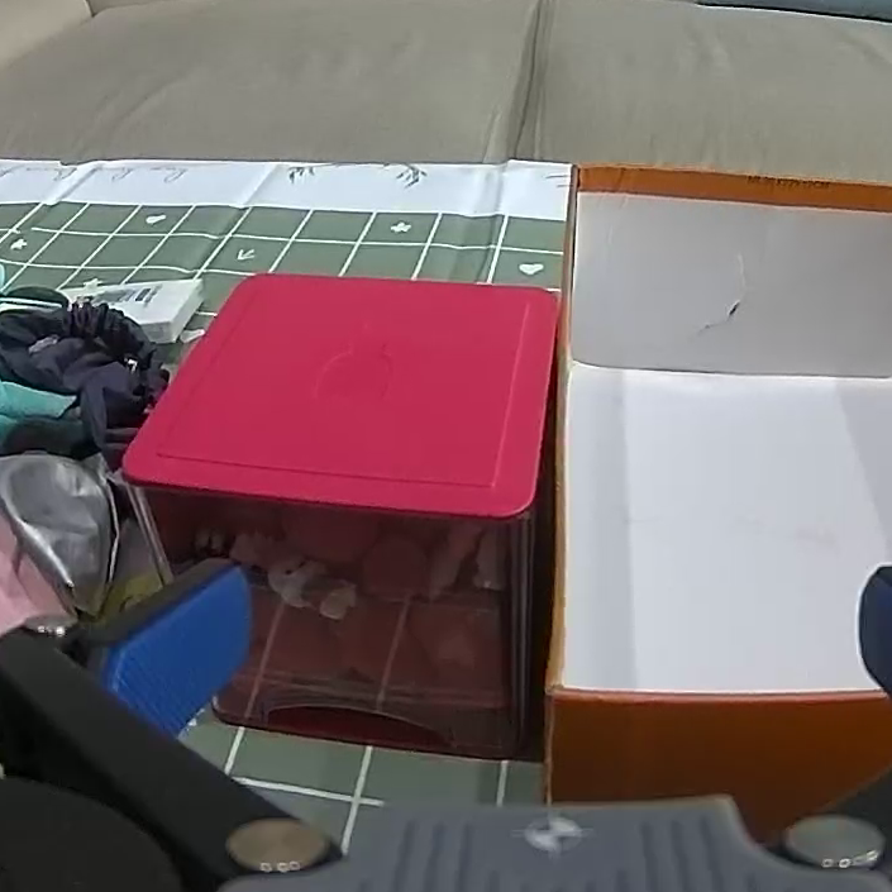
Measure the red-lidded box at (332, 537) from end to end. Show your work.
True size ≈ 15.5 cm
Edge pixels: (321, 734), (347, 279)
Size in the image = sqrt((347 - 321)^2 + (734 - 279)^2) = 456 px
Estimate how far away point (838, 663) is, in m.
0.33
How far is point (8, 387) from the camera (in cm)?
35.9
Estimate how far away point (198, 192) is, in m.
0.66
